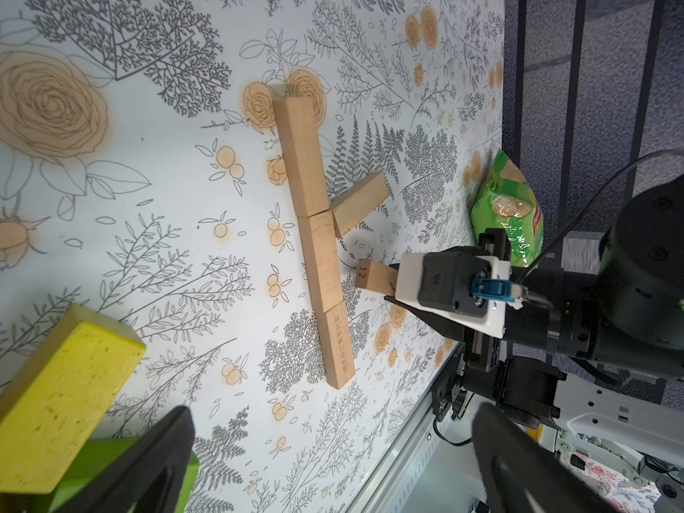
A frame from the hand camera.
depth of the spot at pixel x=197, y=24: 0.153 meters.
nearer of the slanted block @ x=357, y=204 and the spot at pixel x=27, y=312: The spot at pixel x=27, y=312.
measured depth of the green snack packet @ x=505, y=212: 0.438 meters.
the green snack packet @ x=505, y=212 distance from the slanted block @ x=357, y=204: 0.295 meters.
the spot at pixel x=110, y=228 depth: 0.135 meters.
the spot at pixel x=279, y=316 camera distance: 0.218 meters.
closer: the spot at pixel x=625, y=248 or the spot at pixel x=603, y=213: The spot at pixel x=625, y=248.
